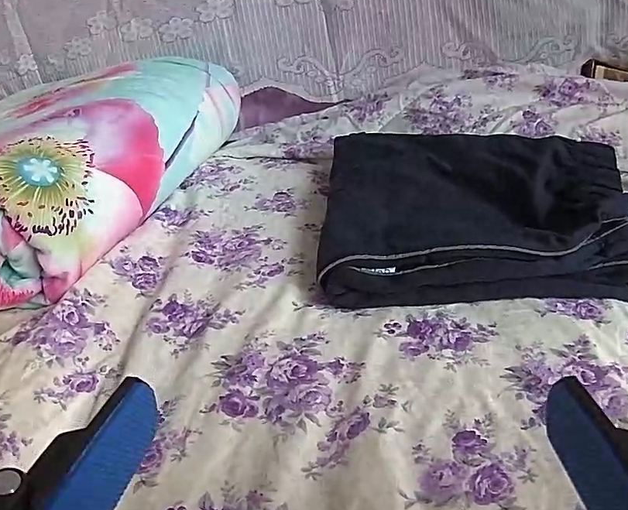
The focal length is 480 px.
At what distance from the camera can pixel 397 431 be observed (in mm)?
215

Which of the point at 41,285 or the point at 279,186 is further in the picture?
the point at 279,186

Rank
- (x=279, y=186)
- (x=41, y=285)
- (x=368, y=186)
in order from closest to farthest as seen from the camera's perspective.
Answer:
(x=41, y=285), (x=368, y=186), (x=279, y=186)

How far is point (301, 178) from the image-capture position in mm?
505

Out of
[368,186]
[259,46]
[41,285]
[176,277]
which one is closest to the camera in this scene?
[41,285]

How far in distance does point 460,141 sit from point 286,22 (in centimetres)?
31.8

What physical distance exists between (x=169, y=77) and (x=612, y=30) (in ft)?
1.815

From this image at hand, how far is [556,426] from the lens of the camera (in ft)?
0.321

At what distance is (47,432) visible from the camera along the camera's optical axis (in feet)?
0.685

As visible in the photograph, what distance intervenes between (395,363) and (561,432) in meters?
0.165

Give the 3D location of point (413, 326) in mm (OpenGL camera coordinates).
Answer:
(61, -45, -289)

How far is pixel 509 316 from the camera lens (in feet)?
0.946

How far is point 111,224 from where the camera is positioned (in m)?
0.347

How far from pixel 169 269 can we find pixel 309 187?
0.615 ft

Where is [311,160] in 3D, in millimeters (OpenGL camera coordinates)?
(-3, 107, -533)

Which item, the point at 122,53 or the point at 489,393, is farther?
the point at 122,53

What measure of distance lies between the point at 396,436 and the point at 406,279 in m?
0.125

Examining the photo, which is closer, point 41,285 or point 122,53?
point 41,285

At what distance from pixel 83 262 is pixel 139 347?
0.086 meters

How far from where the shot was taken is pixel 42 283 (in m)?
0.301

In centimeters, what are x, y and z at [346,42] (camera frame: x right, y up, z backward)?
(4.0, 28.0, -58.6)

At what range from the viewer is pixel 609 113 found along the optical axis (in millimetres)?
461

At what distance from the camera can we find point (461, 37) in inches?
21.05
